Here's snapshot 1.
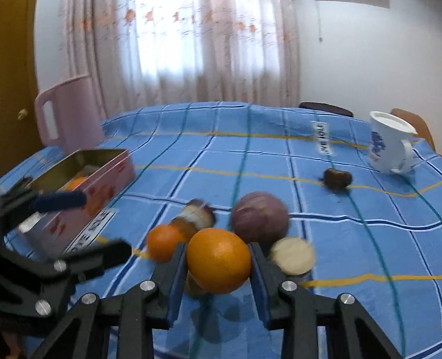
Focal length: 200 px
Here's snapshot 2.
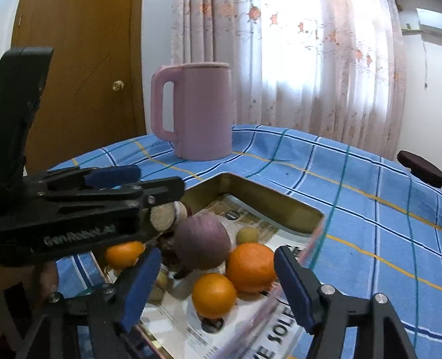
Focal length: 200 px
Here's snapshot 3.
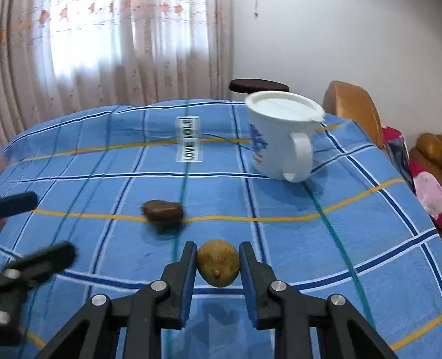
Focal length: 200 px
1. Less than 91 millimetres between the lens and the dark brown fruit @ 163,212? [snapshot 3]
no
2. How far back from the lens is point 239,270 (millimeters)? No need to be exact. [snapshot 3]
107 millimetres
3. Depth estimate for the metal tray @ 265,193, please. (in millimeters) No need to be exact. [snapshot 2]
240 millimetres
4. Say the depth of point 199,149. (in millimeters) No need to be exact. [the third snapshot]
309 millimetres
